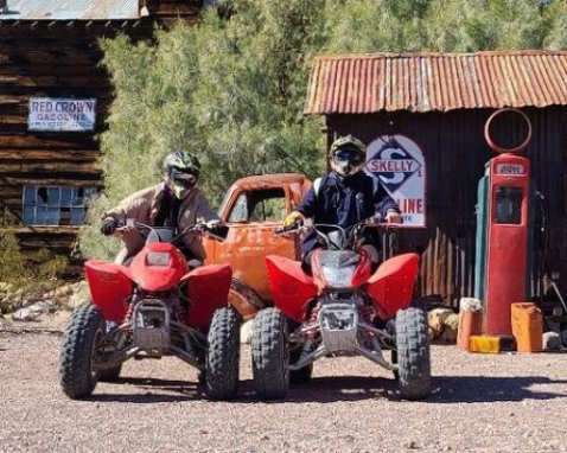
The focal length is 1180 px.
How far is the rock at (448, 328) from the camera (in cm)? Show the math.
Edges: (452, 311), (447, 344)
True size ≈ 36.5 cm
Apparent size = sqrt((452 - 447)^2 + (344 - 311)^2) = 33 px
Distance from the camera = focal length * true size / apparent size = 1180 * 36.5 / 33 = 1305.2 cm
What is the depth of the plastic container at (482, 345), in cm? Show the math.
Edges: (468, 343), (500, 345)
True size ≈ 32.7 cm
Apparent size = sqrt((500 - 468)^2 + (345 - 343)^2) = 32 px
Distance from the camera = focal length * true size / apparent size = 1180 * 32.7 / 32 = 1205.8 cm
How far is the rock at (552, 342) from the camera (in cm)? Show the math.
Edges: (542, 341), (561, 341)
True size ≈ 21.1 cm
Apparent size = 561 - 542 = 19 px
Distance from the camera = focal length * true size / apparent size = 1180 * 21.1 / 19 = 1310.4 cm
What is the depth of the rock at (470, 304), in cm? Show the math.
Edges: (459, 304), (481, 304)
True size ≈ 24.2 cm
Apparent size = 481 - 459 = 22 px
Distance from the camera = focal length * true size / apparent size = 1180 * 24.2 / 22 = 1298.0 cm
